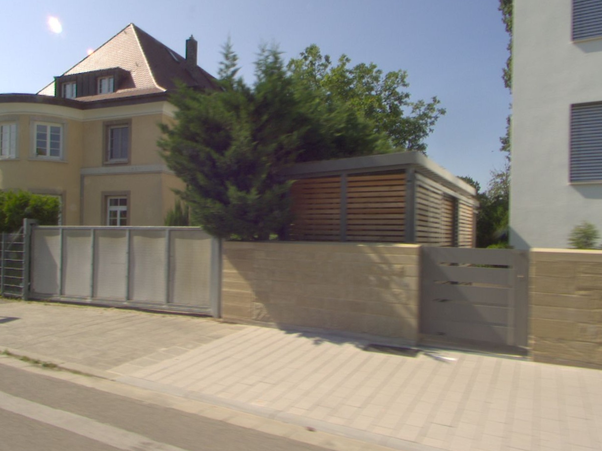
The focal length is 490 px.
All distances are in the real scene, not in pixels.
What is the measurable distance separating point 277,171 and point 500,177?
55.4 meters

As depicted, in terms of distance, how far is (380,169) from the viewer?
795 centimetres

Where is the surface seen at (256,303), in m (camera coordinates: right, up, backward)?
(-0.74, -1.22, -7.88)

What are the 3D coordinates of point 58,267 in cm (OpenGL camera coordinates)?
(-557, -93, -1056)

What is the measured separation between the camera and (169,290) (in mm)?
9007

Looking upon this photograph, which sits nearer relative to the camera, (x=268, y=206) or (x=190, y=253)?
(x=268, y=206)

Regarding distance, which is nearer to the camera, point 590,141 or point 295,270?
point 295,270

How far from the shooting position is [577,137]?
11.6 m

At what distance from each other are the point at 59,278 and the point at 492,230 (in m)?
28.8

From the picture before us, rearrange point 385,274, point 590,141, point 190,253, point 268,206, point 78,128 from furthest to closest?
point 78,128 → point 590,141 → point 190,253 → point 268,206 → point 385,274

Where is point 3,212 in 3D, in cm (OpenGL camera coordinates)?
(-739, 31, -1124)

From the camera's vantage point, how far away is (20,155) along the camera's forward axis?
1993 centimetres

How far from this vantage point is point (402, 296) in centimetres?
695

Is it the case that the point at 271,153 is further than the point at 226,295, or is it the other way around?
the point at 226,295

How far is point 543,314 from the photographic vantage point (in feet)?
20.5

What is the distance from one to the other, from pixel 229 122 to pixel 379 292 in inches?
139

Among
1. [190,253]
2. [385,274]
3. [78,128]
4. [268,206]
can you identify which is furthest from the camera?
[78,128]

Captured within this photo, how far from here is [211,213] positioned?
25.4 feet

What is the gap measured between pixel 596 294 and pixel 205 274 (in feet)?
18.8

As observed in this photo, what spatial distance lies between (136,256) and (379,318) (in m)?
5.07

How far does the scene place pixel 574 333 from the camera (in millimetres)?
6114

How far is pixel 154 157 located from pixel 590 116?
50.6ft

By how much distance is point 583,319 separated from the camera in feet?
20.0
